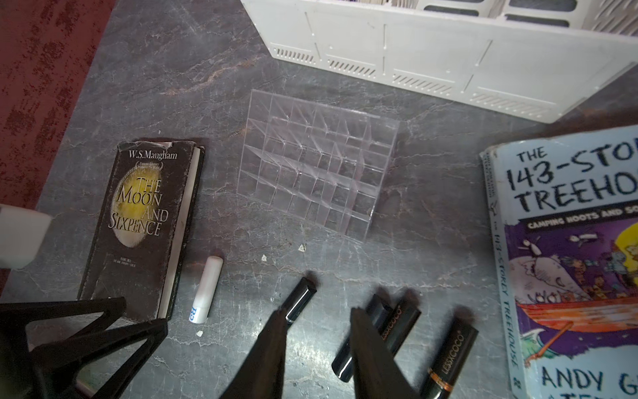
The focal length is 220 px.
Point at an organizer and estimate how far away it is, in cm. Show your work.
Location: (315, 155)
Edge pixels: (243, 147), (381, 181)
Span in pixels = √((381 − 243)² + (181 − 147)²) = 142 px
Physical span ≈ 18.2 cm
Distance from the camera = focal length × physical span / span in pixels = 220 × 18.2 / 142 = 28.2 cm
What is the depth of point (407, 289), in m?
0.22
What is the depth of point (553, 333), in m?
0.17
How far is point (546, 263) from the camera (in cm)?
17.5
